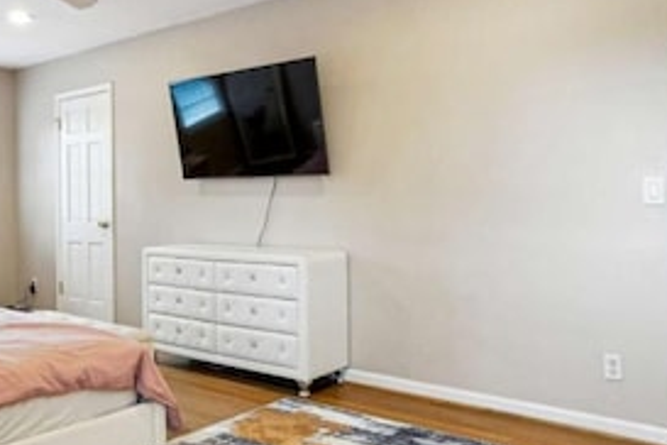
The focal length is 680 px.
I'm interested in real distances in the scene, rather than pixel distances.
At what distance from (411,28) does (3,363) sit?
2.94 m

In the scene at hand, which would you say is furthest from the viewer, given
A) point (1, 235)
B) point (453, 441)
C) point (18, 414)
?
point (1, 235)

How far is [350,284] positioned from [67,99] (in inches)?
128

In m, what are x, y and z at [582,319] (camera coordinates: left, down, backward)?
(-1.17, 0.47, -3.67)

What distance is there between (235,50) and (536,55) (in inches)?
79.9

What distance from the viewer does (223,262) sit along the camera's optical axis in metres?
4.32

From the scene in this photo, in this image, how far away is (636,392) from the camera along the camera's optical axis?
3.54 metres

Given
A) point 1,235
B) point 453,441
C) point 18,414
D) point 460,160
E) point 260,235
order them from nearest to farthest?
point 18,414 → point 453,441 → point 460,160 → point 260,235 → point 1,235

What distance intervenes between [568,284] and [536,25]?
131cm

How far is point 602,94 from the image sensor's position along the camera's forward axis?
11.8ft

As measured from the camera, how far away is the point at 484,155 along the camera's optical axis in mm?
3907

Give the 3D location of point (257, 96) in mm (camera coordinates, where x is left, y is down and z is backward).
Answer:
(533, -837, -4504)

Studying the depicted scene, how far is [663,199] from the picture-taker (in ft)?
11.3

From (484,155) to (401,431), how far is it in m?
1.53

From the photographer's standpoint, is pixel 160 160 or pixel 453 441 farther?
pixel 160 160

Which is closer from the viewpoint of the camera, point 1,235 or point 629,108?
point 629,108

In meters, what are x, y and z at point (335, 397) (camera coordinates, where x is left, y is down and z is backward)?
(0.02, 1.02, -4.05)

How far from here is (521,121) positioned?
379cm

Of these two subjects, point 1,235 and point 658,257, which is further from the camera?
point 1,235

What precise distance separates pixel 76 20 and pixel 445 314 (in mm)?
3298

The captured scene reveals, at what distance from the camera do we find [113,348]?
257cm

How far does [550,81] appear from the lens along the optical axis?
3.70m

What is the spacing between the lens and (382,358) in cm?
427
